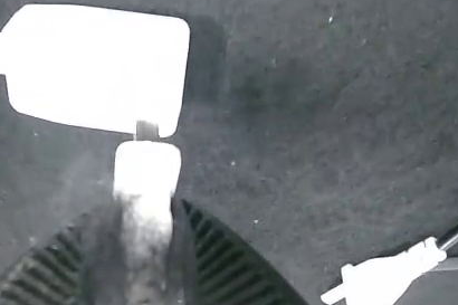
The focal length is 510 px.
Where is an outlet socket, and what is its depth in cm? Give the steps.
Position in the image: (94, 65)
Edges: (77, 126), (92, 7)
Span in the image = sqrt((92 - 77)^2 + (126 - 7)^2) = 120 px
Physical span: about 3.3 cm
Depth = focal length * physical span / span in the image = 510 * 3.3 / 120 = 14.0 cm
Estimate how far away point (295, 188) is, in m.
0.18
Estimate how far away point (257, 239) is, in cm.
19.6
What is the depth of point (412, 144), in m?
0.16
